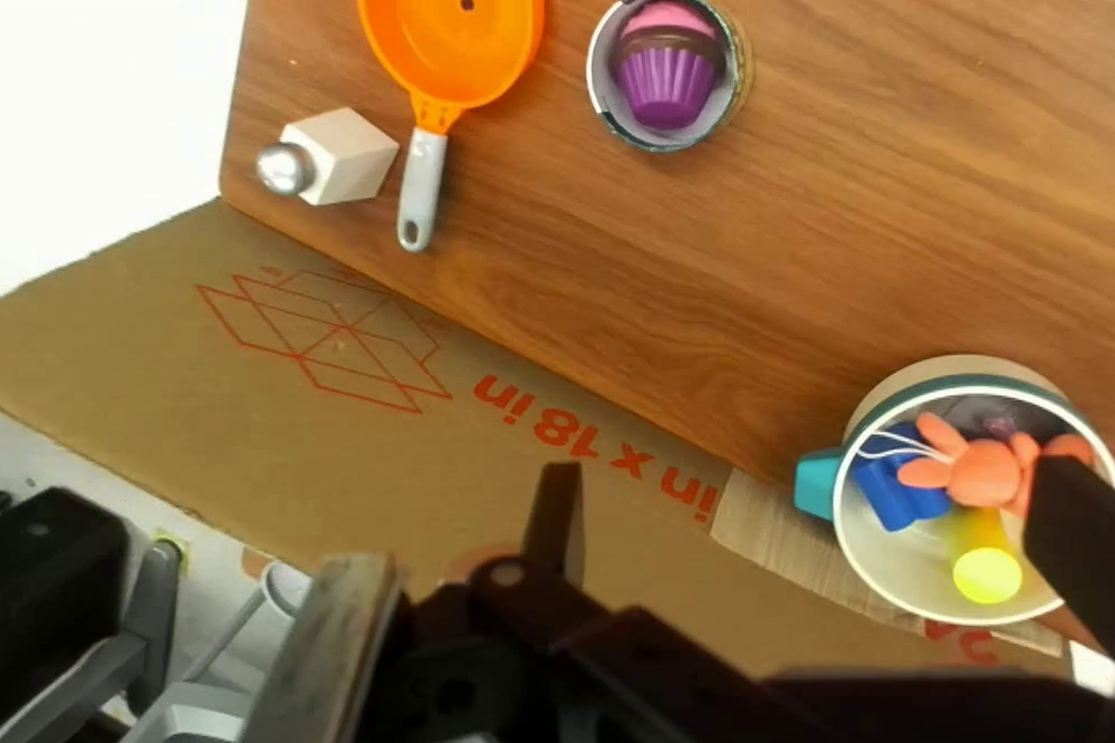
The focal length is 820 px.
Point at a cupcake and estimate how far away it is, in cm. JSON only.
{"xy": [669, 54], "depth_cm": 34.8}
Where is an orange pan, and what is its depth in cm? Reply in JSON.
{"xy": [455, 46], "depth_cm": 41.5}
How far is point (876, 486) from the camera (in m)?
0.409
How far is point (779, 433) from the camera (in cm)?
45.9
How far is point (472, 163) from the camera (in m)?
0.445
